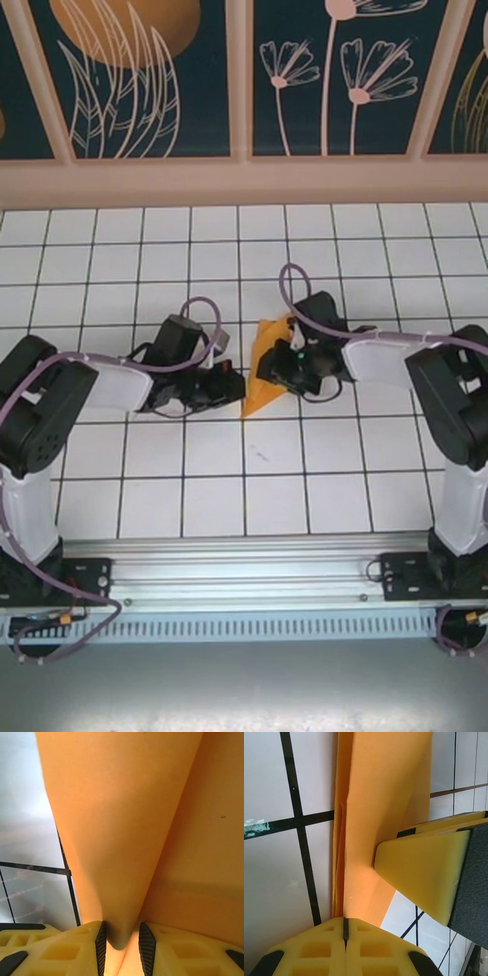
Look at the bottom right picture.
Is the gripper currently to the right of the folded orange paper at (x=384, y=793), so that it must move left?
No
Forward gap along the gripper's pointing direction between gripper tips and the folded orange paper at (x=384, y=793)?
Close to 1.4 in.
